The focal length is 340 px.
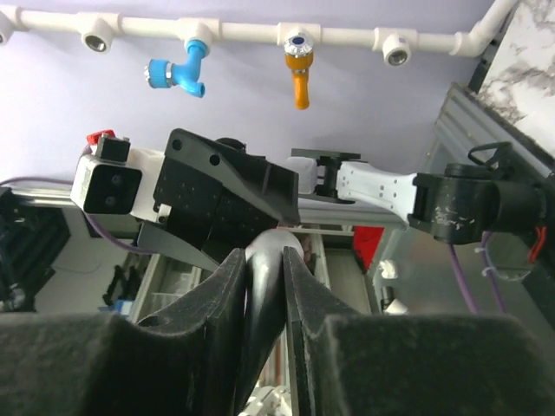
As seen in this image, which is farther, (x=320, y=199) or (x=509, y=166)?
(x=320, y=199)

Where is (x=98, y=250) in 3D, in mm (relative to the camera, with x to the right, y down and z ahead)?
(-1549, 344, 2876)

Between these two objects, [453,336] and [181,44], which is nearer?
[453,336]

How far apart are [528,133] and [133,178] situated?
46.3 centimetres

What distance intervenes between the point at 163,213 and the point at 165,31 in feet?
1.21

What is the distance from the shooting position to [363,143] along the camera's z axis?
67.8cm

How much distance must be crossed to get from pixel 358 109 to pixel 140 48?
39.0 cm

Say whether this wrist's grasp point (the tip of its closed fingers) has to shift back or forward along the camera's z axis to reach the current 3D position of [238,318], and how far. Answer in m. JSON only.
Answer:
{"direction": "back", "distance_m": 0.040}

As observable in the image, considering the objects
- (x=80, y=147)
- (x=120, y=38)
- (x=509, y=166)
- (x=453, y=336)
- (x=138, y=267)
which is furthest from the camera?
(x=138, y=267)

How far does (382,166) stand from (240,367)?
67.0cm

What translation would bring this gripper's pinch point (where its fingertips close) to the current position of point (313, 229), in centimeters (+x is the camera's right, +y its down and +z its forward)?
(29.4, 14.3, 280.3)

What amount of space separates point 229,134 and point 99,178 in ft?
1.45

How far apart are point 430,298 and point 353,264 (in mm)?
2274

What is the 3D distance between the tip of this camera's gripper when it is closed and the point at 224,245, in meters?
0.12

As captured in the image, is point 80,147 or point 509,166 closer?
point 509,166

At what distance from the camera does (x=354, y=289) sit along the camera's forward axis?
8.719ft

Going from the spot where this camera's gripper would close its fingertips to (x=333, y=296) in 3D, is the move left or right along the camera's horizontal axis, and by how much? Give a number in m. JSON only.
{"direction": "right", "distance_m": 0.020}

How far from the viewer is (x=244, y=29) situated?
0.51 metres

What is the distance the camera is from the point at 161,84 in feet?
1.52

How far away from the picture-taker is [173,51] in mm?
554

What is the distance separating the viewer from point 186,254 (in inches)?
9.79

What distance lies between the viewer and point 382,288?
817 mm

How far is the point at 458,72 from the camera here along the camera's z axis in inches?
23.13

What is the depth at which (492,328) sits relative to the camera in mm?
33

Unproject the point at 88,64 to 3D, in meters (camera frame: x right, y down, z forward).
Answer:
(-0.325, -0.247, 0.569)

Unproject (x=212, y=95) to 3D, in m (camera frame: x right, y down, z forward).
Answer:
(-0.122, -0.206, 0.608)

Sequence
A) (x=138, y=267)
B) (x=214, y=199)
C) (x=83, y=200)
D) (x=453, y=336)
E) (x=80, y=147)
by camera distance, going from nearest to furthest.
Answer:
(x=453, y=336)
(x=83, y=200)
(x=214, y=199)
(x=80, y=147)
(x=138, y=267)
